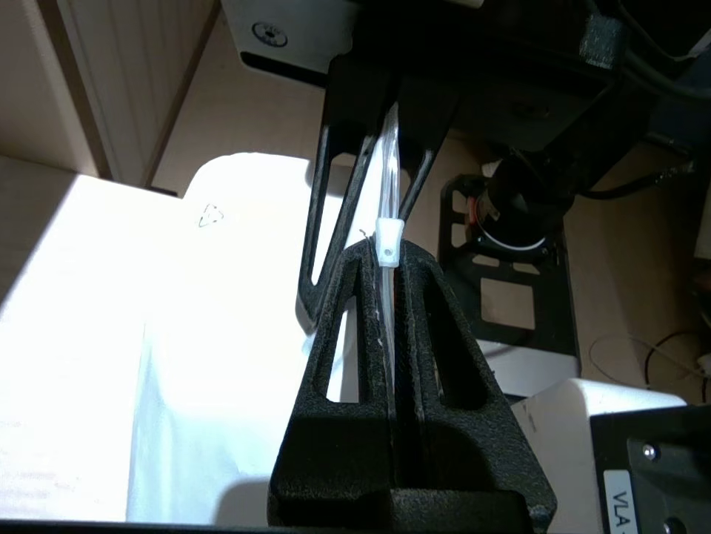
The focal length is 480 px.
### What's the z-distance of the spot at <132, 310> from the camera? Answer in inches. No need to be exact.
13 in.

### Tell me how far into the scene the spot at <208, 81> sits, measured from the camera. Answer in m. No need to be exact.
1.34 m.

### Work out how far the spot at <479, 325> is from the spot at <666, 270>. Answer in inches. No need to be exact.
50 in.

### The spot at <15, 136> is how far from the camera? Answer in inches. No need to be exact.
13 in.

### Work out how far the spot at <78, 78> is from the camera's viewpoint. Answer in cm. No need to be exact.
31 cm.

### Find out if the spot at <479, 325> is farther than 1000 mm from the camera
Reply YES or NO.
NO.

